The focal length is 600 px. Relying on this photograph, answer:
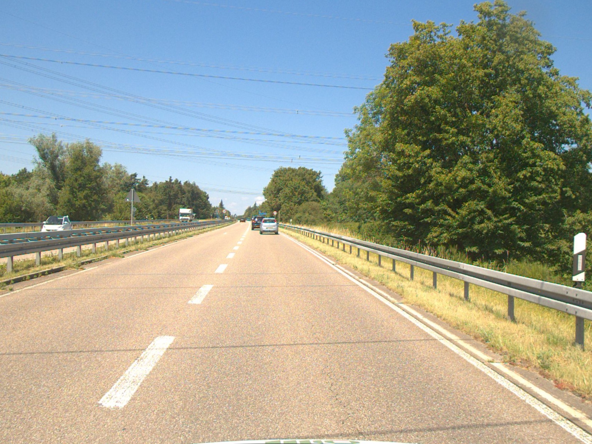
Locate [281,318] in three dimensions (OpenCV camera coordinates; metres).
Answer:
(-0.23, 1.40, 9.15)

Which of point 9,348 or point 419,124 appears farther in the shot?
point 419,124

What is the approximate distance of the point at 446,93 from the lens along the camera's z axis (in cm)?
2506

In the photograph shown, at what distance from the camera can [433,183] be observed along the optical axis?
25158 millimetres

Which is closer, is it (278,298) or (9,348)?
(9,348)

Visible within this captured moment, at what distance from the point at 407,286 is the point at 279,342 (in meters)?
5.73

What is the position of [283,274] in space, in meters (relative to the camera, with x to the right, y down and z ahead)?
(-0.34, 1.35, 16.13)

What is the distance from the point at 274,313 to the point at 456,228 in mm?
16027

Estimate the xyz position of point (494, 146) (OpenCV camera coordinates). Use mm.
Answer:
(8934, -3238, 27148)

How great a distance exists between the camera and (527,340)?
7.48 m

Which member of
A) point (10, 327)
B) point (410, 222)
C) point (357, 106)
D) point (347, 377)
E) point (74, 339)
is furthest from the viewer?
point (357, 106)

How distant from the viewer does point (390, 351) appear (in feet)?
22.8

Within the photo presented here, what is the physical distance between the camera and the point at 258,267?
18231 millimetres

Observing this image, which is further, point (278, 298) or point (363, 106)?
point (363, 106)

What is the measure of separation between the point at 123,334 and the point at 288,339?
2.17 m

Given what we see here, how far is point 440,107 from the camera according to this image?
25616mm

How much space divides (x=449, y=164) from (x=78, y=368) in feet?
71.1

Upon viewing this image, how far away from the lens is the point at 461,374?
590 cm

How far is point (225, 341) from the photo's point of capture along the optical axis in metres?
7.38

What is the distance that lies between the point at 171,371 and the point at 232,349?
118 cm

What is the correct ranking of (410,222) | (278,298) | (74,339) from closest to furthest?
(74,339)
(278,298)
(410,222)

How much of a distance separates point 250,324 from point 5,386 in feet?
12.5

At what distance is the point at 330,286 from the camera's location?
1350cm
